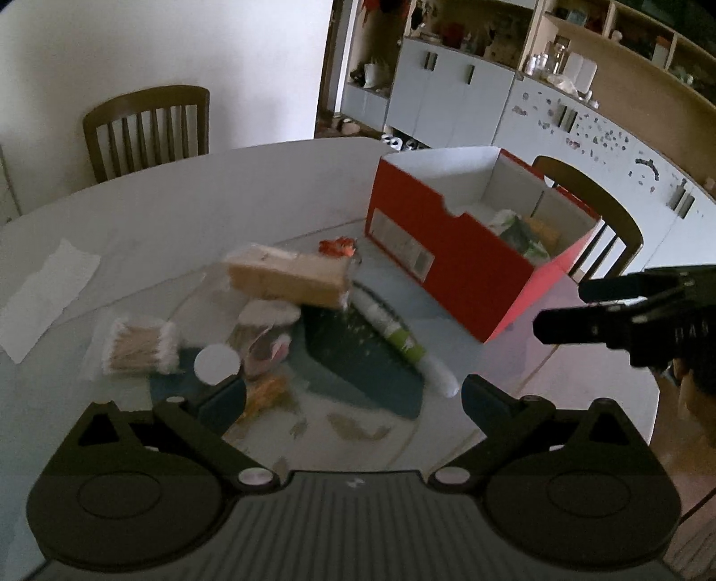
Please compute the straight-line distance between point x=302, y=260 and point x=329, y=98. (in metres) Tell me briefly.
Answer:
Roughly 3.153m in a straight line.
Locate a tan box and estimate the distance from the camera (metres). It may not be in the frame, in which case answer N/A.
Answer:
x=291, y=277, 0.279m
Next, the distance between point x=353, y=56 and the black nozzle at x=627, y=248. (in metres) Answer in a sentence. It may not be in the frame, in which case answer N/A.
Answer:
N/A
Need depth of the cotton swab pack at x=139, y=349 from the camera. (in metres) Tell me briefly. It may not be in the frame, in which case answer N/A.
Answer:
Somewhere near 0.235m.
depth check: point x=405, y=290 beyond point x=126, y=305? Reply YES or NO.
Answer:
YES
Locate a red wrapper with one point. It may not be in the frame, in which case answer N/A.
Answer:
x=338, y=246
